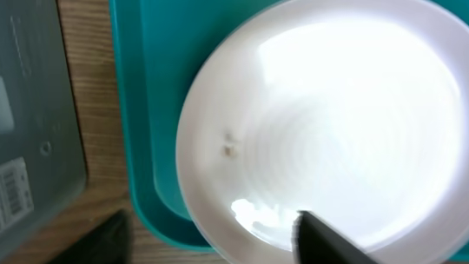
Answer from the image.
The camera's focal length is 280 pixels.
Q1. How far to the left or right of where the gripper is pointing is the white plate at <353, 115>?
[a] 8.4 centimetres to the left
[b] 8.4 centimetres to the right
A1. b

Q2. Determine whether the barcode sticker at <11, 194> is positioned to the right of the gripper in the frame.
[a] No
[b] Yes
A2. a

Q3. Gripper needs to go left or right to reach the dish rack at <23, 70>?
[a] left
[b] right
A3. a

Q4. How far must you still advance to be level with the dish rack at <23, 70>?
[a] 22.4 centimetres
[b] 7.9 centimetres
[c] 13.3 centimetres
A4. b

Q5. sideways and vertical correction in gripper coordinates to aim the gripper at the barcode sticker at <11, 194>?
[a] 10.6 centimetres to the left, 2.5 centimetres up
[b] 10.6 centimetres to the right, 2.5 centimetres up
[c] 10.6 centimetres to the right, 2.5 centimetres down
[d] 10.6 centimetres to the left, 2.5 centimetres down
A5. d

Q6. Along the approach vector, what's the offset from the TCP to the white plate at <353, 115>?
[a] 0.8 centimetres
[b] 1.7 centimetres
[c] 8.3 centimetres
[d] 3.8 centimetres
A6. c

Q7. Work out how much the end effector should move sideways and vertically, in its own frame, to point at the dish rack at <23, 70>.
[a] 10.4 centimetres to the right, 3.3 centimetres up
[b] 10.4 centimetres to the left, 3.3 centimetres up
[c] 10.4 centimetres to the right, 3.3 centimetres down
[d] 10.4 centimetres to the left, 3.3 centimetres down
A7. b

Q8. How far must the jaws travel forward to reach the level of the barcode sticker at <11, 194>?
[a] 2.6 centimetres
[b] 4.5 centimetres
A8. b

